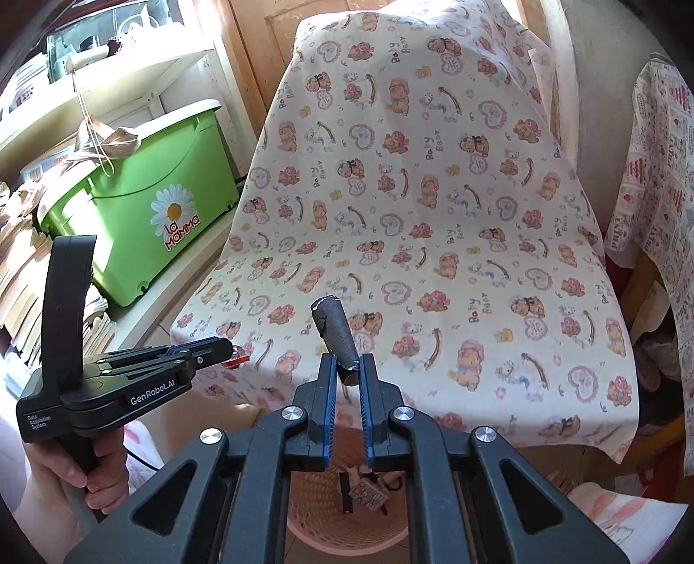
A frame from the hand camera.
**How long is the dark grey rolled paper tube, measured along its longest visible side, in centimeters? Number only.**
4.7

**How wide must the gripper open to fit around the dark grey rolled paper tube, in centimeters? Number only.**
1.5

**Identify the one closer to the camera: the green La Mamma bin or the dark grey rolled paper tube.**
dark grey rolled paper tube

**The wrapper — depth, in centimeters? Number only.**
21.8

